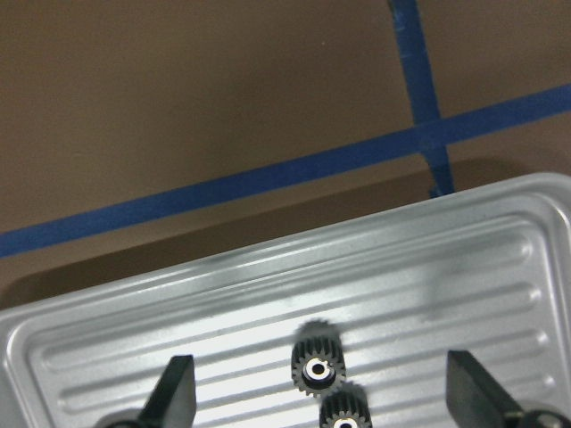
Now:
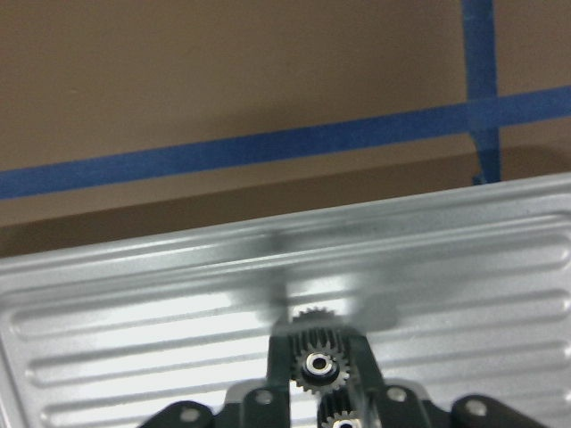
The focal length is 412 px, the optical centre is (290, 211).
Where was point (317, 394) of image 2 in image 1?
[318, 397]
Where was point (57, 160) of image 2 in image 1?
[70, 214]
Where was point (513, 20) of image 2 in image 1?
[447, 52]
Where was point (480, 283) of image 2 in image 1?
[450, 283]
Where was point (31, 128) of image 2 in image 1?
[46, 189]
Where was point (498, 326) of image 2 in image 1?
[472, 321]
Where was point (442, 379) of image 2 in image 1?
[429, 374]
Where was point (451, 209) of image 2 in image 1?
[414, 220]
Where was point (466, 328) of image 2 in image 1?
[443, 325]
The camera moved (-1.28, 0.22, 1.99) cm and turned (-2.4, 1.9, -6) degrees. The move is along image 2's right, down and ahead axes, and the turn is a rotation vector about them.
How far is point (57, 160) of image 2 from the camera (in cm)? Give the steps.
In image 1: (70, 214)
Lens distortion: small
Without the rotation = (70, 214) rotated by (2.4, -1.9, 6) degrees = (54, 172)
Shift in y = 172 - 160 = 12 px
Pixels from centre = 172 - 211 = -39 px
Depth = (focal length × move down - pixels from centre × move ahead) / shift = (412 × 0.22 - (-39) × 1.99) / 12 = (90.64 - (-77.61)) / 12 = 168.25 / 12 = 14.0 cm
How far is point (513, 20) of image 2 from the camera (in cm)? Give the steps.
In image 1: (447, 52)
Lens distortion: small
Without the rotation = (447, 52) rotated by (2.4, -1.9, 6) degrees = (451, 51)
Shift in x = 451 - 513 = -62 px
Pixels from centre = 451 - 290 = 161 px
Depth = (focal length × move right - pixels from centre × move ahead) / shift = (412 × (-1.28) - 161 × 1.99) / (-62) = (-527.36 - 320.39) / (-62) = -847.75 / (-62) = 13.7 cm
